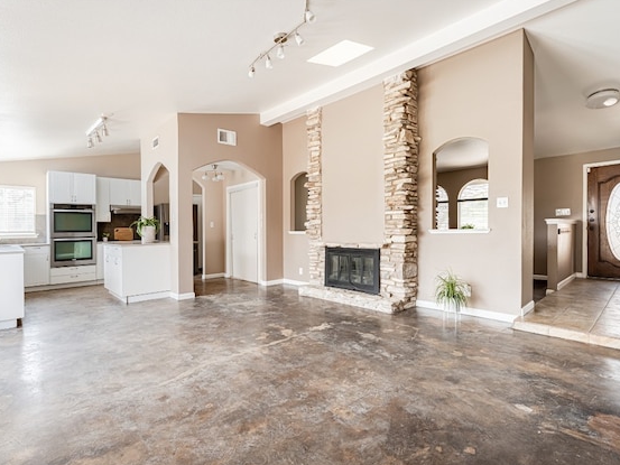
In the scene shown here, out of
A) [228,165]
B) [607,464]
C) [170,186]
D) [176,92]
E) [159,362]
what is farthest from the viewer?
[228,165]

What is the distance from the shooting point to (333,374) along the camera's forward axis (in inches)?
106

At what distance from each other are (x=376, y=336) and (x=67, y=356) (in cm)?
294

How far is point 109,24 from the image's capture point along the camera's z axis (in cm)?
306

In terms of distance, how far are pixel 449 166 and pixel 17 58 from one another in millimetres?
8229

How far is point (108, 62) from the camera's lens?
12.2 feet

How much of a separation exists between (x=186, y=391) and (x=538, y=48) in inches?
198

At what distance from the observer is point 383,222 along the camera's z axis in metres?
5.03

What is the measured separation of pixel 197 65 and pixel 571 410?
4712mm

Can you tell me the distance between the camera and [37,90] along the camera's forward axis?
414 cm

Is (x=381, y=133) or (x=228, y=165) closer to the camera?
(x=381, y=133)

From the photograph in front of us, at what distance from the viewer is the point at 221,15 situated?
10.4 feet

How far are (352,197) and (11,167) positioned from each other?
7005 millimetres

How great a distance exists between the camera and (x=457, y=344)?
3.30m

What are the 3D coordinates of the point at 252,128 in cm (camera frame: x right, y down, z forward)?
(-109, -198, 658)

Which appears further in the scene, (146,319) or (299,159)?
(299,159)

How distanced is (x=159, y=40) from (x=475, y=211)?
8.21 metres

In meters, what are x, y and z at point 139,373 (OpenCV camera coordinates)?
(-1.36, 1.13, 2.77)

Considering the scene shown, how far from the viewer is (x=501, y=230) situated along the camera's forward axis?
13.1 feet

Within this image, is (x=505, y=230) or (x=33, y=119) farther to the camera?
(x=33, y=119)

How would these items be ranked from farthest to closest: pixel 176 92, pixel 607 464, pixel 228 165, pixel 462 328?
pixel 228 165 → pixel 176 92 → pixel 462 328 → pixel 607 464

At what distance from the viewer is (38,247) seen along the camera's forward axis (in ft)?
22.0

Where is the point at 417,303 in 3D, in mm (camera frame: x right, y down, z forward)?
(1502, 987, 4838)
